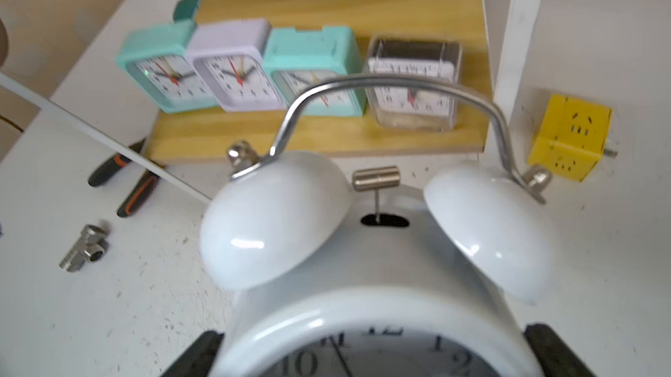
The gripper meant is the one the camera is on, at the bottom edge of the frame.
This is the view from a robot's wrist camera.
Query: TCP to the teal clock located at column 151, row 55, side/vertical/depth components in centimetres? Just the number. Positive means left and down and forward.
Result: +16, -4, +19
